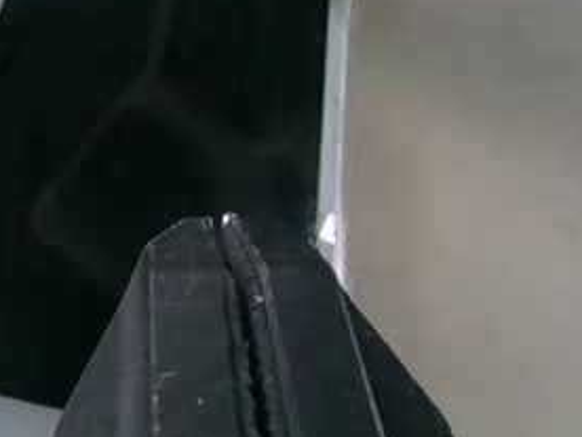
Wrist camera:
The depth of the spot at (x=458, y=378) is 11.8cm.
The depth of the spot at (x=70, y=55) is 11.5cm.
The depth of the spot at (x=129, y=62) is 11.8cm.
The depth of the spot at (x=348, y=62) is 13.4cm.
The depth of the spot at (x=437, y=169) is 13.5cm.
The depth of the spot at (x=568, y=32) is 16.4cm.
